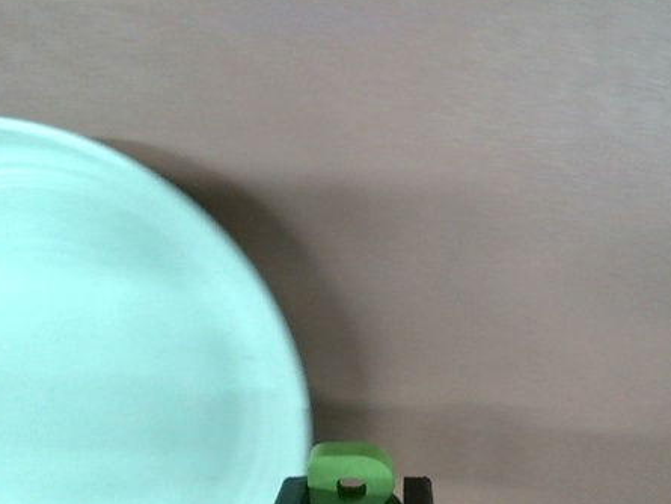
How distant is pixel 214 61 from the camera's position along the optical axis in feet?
0.654

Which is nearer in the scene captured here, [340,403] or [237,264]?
[237,264]

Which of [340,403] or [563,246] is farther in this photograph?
[340,403]

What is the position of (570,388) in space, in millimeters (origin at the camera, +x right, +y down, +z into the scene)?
(84, 49, 199)

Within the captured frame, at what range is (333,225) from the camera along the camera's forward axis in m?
0.202

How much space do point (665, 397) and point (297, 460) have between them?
0.131 m

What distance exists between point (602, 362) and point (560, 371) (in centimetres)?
1.5

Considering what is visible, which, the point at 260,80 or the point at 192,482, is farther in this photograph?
the point at 192,482

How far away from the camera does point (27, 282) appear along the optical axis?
8.53 inches

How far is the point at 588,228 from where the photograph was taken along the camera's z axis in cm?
18.9

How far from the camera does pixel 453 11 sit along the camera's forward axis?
0.608 ft

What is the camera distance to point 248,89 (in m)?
0.199

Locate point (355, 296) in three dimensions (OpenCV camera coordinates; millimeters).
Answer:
(7, 16, 205)

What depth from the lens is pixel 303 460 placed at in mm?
188

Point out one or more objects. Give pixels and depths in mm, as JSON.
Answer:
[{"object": "pale green plate", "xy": [76, 384], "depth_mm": 221}]

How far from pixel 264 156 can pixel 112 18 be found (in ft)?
0.213

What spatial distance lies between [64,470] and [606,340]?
8.21 inches

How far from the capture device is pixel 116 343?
21.6 cm
